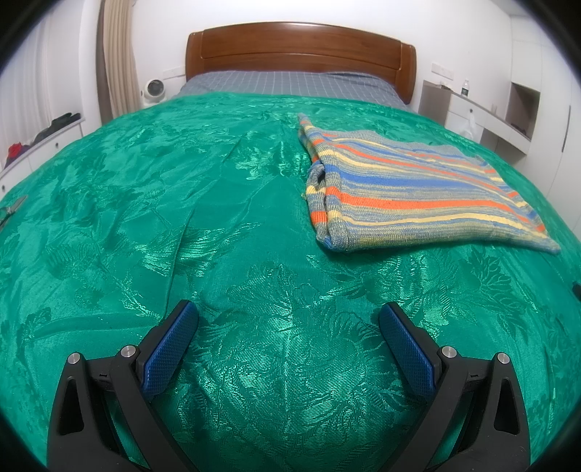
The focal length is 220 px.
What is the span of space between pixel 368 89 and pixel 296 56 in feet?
1.990

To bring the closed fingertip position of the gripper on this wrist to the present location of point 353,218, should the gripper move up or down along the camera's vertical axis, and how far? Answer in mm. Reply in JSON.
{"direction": "up", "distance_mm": 48}

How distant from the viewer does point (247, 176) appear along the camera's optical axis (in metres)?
0.180

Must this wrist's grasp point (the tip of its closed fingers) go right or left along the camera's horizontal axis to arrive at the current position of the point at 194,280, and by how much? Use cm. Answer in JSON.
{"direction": "left", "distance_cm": 4.7}

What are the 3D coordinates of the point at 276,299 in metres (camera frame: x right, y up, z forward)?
(-0.005, -0.028, 0.103)

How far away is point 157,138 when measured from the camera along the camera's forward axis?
11.17 inches

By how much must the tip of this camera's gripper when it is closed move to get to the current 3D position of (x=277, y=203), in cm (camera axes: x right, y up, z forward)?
(-0.6, 6.0, 1.9)

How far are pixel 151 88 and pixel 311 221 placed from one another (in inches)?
86.00

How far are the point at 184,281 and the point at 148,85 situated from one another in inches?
86.48

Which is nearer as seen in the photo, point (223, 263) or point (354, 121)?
point (223, 263)

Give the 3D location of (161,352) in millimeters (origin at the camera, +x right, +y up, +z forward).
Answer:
(-46, -41, 65)

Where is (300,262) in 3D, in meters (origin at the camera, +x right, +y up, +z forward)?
(0.007, -0.011, 0.116)

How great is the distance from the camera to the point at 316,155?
0.633ft

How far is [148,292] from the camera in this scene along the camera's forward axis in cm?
9.6

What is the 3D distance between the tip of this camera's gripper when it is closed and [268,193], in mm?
76

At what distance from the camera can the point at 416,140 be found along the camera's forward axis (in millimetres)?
370

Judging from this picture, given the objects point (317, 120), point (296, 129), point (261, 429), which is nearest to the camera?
point (261, 429)

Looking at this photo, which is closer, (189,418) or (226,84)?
(189,418)

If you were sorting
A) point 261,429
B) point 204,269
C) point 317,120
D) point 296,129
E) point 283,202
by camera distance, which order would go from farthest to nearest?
point 317,120
point 296,129
point 283,202
point 204,269
point 261,429

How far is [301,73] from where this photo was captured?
1.214m

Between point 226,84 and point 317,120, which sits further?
point 226,84

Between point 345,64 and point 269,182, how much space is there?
5.636 feet

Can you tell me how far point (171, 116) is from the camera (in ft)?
1.434

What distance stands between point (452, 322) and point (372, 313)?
0.049m

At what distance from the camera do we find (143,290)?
3.79 inches

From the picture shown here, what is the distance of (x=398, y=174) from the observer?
0.589 ft
